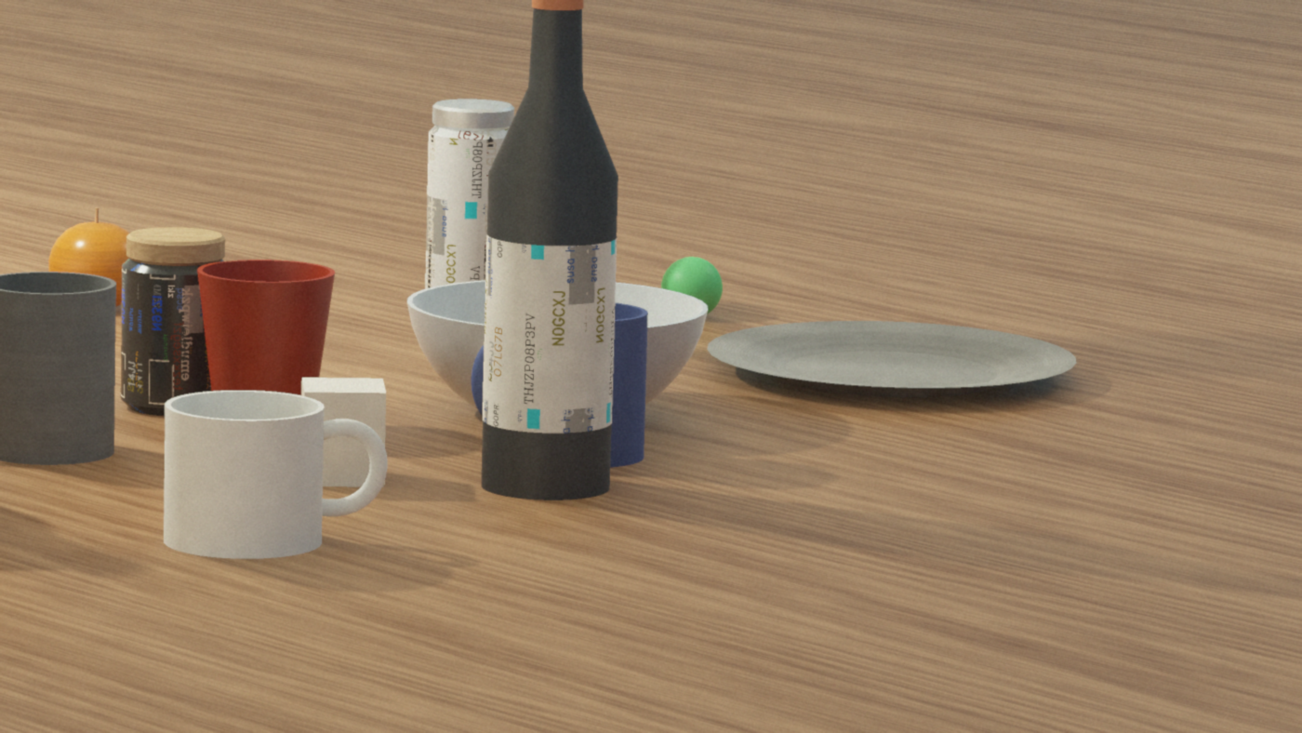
Seen from the camera, which is farther off, the spot at <545, 399> or the ball at pixel <695, 280>?
Options: the spot at <545, 399> | the ball at pixel <695, 280>
the ball at pixel <695, 280>
Estimate the distance between the camera and the spot at <1245, 451>.
Options: 5.79 meters | 3.36 meters
3.36 meters
For this image, is the cup at pixel <264, 323> less than 1 meter away from the camera?
Options: No | Yes
No
What is the Euclidean distance between the spot at <545, 399> and the bottle at pixel <551, 282>?
Options: 0.04 meters | 0.13 meters | 0.24 meters | 0.07 meters
0.07 meters
Tell me the depth offset from the spot at <909, 719> to the jar at pixel <165, 315>.
Options: 0.69 meters | 0.35 meters
0.69 meters
Farther one, the spot at <817, 231> or the spot at <538, 218>?
Options: the spot at <538, 218> | the spot at <817, 231>
the spot at <817, 231>
Which lies at the greater depth: the spot at <757, 337> or the bottle at pixel <551, 282>?
Options: the bottle at pixel <551, 282> | the spot at <757, 337>
the spot at <757, 337>
Report the depth value at the spot at <484, 160>.
Options: 35.25 meters | 16.64 meters | 7.85 meters | 3.71 meters
3.71 meters
